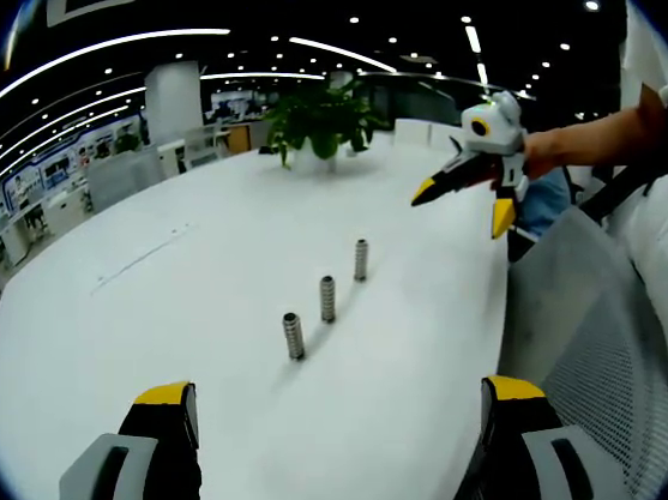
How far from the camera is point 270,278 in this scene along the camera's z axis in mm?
345

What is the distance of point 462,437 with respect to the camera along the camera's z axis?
6.12 inches

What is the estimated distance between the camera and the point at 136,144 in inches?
83.55

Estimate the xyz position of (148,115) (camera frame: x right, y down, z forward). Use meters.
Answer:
(-3.972, -2.982, 3.814)

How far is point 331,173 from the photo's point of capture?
78.5 centimetres

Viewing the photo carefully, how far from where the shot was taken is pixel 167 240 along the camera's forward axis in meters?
0.44

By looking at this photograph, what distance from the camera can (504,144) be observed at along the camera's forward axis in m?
0.25

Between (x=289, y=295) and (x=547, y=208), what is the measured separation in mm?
1138

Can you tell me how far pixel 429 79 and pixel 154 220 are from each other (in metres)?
6.11

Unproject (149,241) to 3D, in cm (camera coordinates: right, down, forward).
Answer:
(-39.8, -2.5, 44.5)

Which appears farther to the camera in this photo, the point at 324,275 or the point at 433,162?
the point at 433,162

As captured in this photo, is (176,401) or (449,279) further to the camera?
(449,279)

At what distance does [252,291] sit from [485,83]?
648.7 centimetres

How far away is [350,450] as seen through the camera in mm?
157

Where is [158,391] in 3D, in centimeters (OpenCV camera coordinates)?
(-7.2, 5.7, 7.4)

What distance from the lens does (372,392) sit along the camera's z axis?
0.669ft

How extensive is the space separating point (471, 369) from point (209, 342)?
28.7 cm

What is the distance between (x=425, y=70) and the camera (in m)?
4.52

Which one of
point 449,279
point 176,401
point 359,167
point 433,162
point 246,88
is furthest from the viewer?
point 246,88

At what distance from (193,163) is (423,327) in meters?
3.04

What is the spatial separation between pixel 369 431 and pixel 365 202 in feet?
1.59

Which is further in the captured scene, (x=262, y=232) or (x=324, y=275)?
(x=262, y=232)

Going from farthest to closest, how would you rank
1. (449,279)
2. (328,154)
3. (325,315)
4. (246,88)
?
(246,88), (328,154), (449,279), (325,315)
